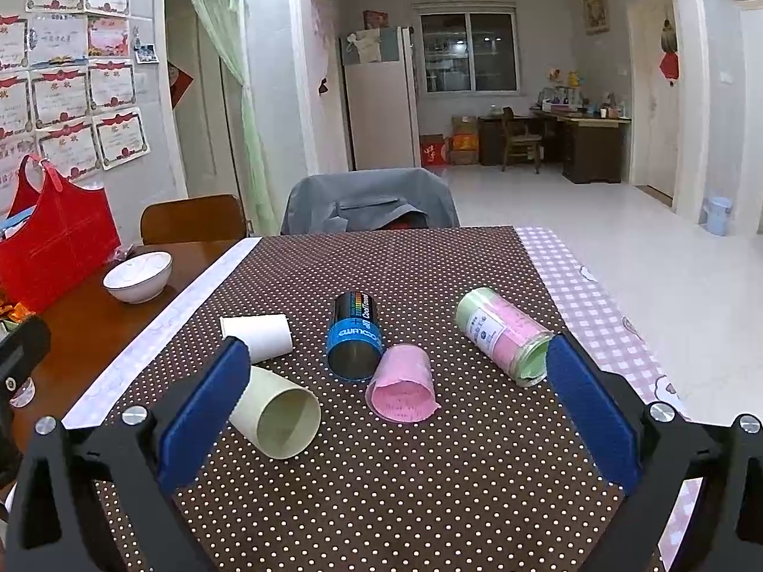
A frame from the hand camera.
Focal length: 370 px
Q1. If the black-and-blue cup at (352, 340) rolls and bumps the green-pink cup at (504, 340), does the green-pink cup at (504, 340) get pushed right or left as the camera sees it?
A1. Right.

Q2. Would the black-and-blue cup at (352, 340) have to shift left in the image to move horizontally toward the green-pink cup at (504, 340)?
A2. No.

